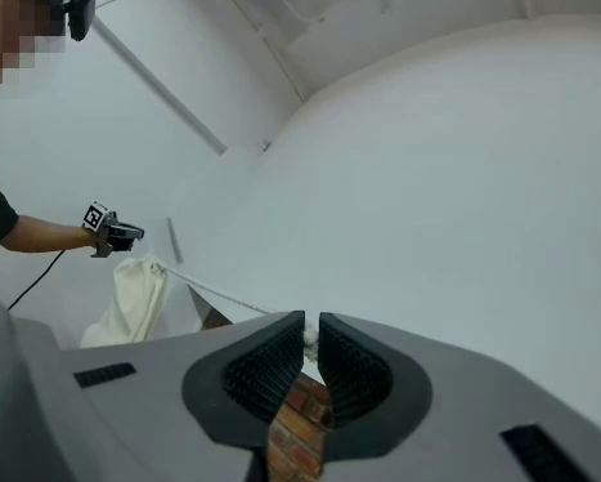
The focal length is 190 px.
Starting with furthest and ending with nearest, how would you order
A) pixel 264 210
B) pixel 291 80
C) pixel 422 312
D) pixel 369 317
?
pixel 291 80 > pixel 264 210 > pixel 369 317 > pixel 422 312

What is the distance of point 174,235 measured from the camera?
0.83 metres

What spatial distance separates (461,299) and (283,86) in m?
1.75

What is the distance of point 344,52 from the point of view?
100.8 centimetres

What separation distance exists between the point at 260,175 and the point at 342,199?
0.62 meters

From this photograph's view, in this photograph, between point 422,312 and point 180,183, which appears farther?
point 180,183

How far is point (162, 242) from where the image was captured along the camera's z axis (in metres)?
0.92

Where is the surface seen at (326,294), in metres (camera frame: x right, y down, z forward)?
(0.044, 0.094, 0.338)

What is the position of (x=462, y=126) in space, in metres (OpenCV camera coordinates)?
(0.359, -0.246, 0.308)

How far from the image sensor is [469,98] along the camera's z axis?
0.33m

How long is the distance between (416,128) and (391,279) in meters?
0.41

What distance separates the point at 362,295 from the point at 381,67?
4.232 feet

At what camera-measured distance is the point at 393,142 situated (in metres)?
0.44

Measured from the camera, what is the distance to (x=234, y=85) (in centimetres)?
106.2

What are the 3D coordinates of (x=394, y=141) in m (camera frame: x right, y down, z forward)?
(0.244, -0.258, 0.436)

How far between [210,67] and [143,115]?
21.26 inches

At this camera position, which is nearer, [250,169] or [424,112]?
[424,112]

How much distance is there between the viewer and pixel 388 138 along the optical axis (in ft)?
1.51

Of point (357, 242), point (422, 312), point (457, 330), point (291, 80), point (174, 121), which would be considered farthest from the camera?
point (291, 80)

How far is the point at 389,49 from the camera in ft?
2.85

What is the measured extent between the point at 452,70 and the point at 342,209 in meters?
0.69

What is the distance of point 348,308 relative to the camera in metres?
0.29

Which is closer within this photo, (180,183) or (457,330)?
(457,330)
